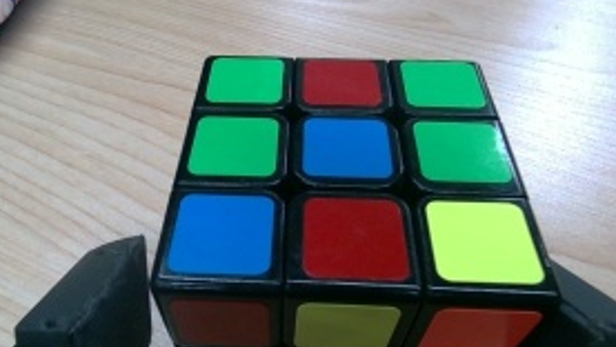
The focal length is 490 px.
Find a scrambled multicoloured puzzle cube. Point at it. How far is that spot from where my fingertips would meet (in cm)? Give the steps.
Where the fingertips would meet: pixel (305, 266), depth ≈ 11.2 cm
Scrambled multicoloured puzzle cube: pixel (352, 279), depth ≈ 6.2 cm
Forward = object depth - fingertip depth = 6.2 - 11.2 = -5.0 cm
Right of the fingertips ≈ 0.2 cm
Down from the fingertips ≈ -0.1 cm
Distance = √(forward² + right² + down²) = √((-5.0)² + 0.2² + (-0.1)²) = 5.0 cm
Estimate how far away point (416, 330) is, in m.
0.067
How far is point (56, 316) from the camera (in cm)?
6.3
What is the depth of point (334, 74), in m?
0.086
